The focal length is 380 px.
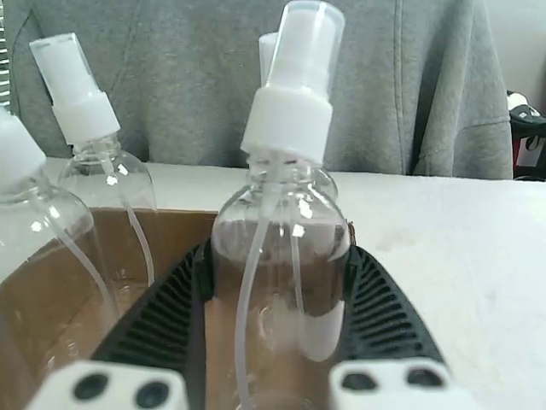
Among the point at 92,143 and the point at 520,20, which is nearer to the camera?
the point at 92,143

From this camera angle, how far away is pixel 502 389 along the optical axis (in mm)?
200

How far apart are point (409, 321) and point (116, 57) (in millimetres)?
384

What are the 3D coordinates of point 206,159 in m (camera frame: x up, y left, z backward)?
(0.050, 0.081, -0.422)

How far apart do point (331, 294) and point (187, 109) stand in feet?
1.040

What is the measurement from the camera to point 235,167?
1.424 ft

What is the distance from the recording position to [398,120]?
38.5 cm

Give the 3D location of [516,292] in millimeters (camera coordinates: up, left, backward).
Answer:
(-61, -166, -270)

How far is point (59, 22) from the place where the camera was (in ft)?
1.246

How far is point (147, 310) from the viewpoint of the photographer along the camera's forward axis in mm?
99

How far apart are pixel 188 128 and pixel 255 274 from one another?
0.313 meters

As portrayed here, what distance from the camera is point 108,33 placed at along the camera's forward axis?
0.369 metres

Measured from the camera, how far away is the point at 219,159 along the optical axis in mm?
424

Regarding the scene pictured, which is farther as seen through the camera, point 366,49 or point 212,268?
point 366,49

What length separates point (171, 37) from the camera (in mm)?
357

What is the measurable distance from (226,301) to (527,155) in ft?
4.603

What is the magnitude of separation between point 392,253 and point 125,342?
0.833ft

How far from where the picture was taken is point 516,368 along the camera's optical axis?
212mm

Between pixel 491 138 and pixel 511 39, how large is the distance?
60.25 inches

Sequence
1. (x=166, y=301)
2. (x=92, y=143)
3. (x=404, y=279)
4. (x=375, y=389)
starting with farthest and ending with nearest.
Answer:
(x=404, y=279), (x=92, y=143), (x=166, y=301), (x=375, y=389)

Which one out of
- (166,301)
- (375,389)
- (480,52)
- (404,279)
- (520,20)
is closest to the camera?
(375,389)

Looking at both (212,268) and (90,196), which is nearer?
(212,268)

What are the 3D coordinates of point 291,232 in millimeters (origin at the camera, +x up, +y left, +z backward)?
(-8, -3, -115)
